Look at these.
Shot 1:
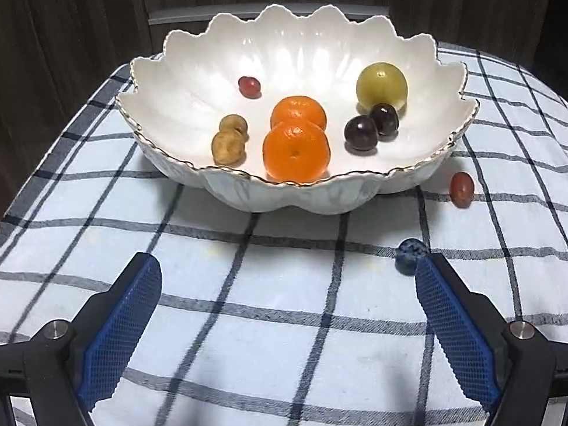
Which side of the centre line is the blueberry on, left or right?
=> right
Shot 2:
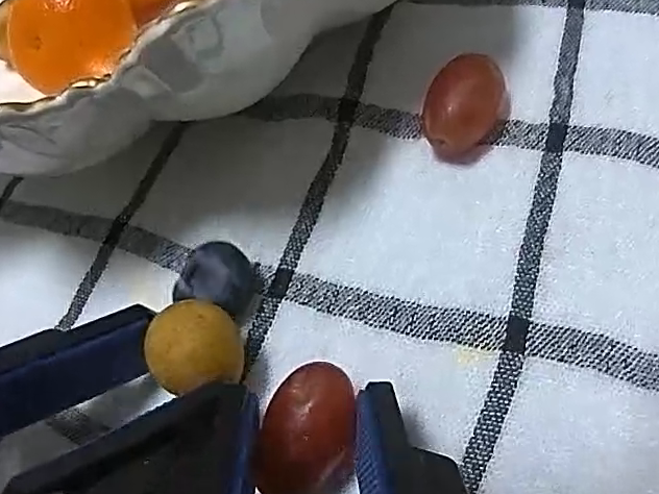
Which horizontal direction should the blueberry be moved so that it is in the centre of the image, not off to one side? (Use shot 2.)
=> right
